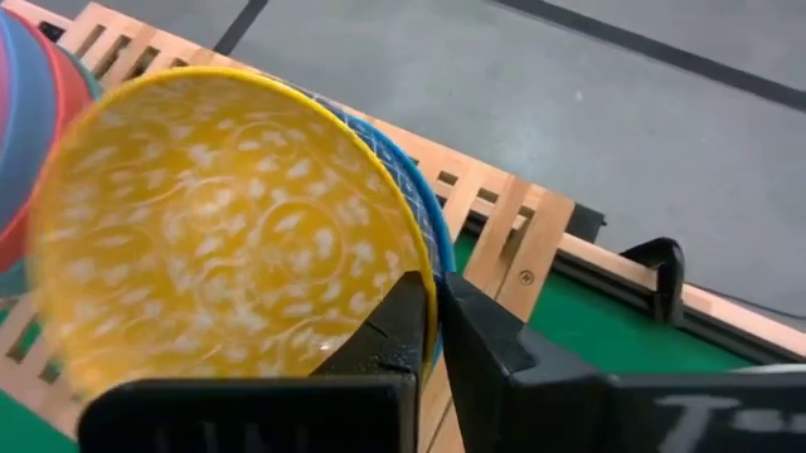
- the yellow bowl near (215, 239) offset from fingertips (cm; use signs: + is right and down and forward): (-7.2, -0.4, +3.0)
